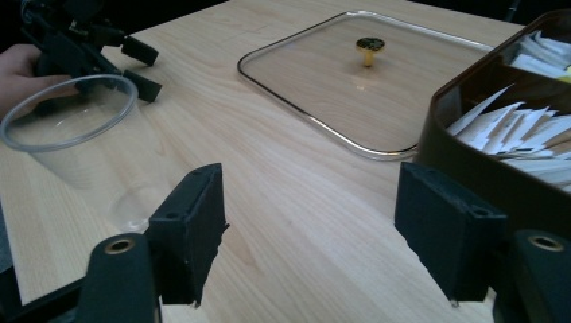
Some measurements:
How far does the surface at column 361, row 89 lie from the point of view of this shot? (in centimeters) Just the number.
31.9
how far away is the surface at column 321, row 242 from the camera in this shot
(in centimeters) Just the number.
19.5
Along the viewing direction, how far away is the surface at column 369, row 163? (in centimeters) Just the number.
24.0
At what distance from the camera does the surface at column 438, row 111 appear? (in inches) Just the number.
7.8
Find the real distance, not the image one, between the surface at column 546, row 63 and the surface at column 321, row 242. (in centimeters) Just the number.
23.6
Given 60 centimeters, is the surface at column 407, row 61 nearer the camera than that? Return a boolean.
True
